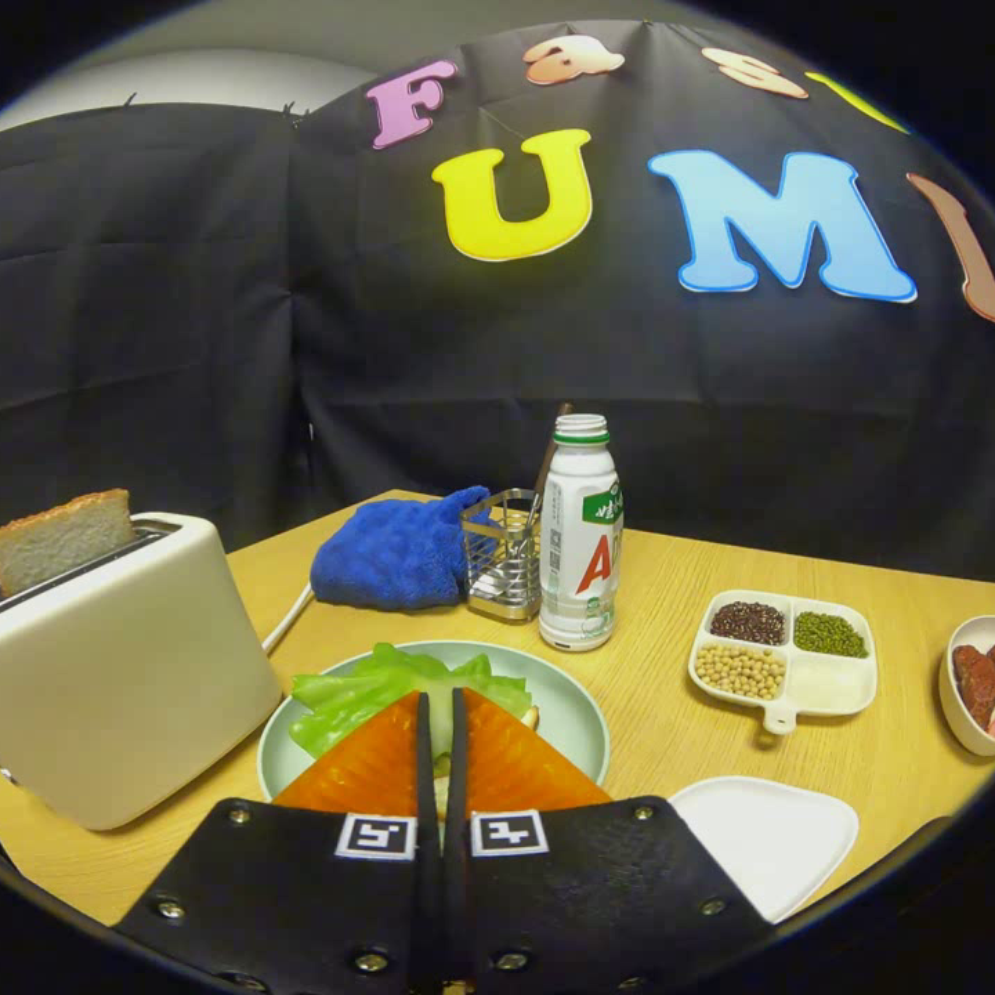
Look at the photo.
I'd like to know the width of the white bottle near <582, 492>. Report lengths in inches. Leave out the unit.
2.3
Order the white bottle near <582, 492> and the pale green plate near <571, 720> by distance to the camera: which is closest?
pale green plate
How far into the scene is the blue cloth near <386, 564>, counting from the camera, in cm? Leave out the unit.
44.0
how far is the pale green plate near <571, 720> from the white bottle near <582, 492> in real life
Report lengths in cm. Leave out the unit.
17.3
